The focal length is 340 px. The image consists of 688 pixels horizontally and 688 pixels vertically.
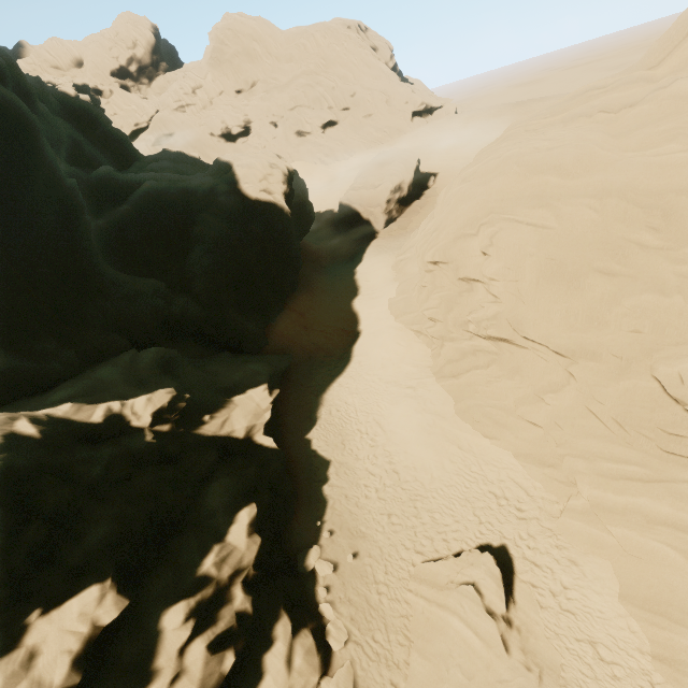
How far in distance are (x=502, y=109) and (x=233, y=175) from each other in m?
41.7

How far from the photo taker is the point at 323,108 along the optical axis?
56500mm

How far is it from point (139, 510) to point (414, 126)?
61888 millimetres

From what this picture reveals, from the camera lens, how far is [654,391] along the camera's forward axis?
10.8 meters

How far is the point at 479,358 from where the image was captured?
16.9 metres

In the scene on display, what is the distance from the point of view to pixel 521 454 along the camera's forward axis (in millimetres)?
15156

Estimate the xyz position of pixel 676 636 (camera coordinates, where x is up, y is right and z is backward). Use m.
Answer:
(-8.06, 9.15, -9.46)

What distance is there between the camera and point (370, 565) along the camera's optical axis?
13.7 metres

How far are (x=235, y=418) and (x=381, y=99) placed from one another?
59.1 meters

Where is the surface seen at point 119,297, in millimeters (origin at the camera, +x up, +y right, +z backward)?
(3071, -14721, -22594)

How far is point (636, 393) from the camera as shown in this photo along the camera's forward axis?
439 inches

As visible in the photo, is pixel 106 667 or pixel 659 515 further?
pixel 659 515

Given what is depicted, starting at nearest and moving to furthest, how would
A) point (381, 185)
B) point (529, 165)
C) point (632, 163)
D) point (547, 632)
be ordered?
point (547, 632), point (632, 163), point (529, 165), point (381, 185)

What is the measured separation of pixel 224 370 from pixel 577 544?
18.3 meters

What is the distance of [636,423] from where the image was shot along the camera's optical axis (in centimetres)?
1100

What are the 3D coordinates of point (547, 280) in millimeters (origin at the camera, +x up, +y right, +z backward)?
(2318, 7384, -12469)

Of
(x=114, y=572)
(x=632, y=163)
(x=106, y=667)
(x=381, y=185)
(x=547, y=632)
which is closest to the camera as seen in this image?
(x=106, y=667)

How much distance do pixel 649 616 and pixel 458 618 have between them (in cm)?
541

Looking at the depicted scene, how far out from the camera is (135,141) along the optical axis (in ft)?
205

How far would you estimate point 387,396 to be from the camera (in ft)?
67.8

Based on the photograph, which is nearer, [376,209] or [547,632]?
[547,632]

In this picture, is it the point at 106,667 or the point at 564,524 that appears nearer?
the point at 106,667

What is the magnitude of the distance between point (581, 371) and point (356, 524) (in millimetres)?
11024
